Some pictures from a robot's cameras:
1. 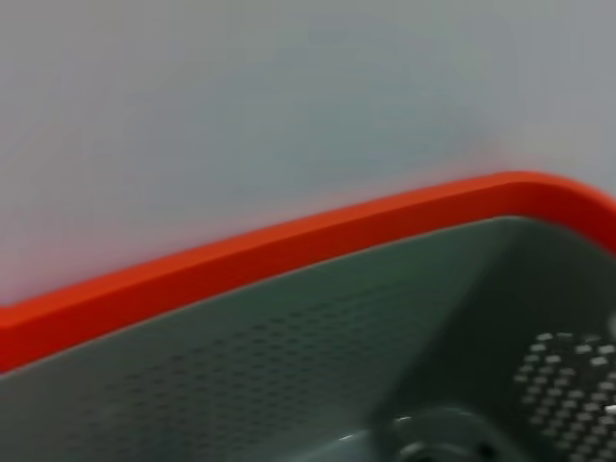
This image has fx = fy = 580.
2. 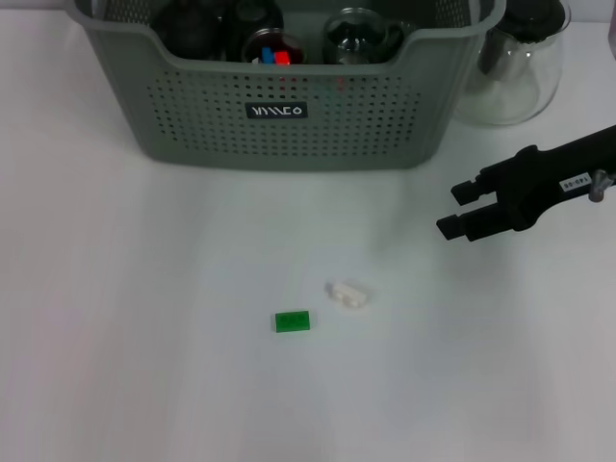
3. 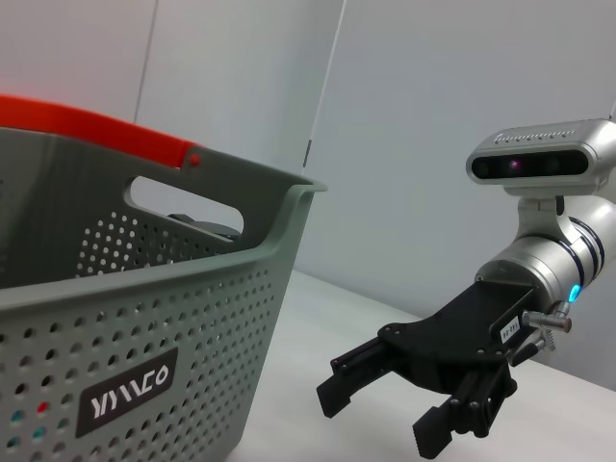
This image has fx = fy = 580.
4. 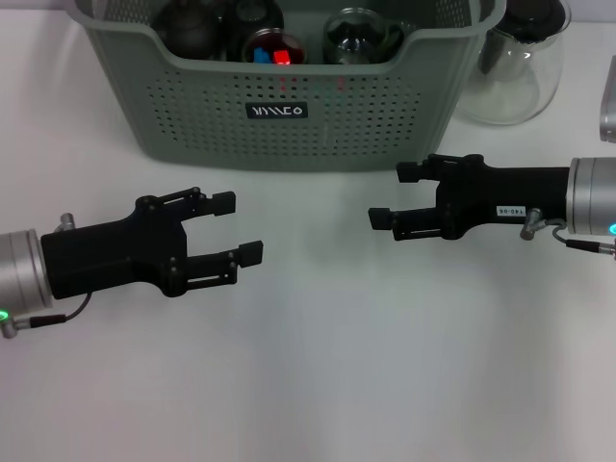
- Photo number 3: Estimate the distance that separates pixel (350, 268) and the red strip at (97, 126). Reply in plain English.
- I'd say 521 mm.
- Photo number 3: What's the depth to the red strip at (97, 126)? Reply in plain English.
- Somewhere near 475 mm.
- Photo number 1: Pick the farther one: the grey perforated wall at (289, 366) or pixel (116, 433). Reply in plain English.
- Farther: the grey perforated wall at (289, 366)
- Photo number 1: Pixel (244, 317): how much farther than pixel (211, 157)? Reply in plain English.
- Just about 42 mm.
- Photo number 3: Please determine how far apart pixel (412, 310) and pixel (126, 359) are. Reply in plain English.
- 694 mm
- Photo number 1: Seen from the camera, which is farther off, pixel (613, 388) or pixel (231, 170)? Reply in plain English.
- pixel (613, 388)
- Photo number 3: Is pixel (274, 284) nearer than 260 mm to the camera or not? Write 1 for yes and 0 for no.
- 0
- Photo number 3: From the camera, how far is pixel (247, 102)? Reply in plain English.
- About 743 mm.
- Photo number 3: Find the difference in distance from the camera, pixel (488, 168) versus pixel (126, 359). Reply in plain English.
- My estimate is 168 mm.
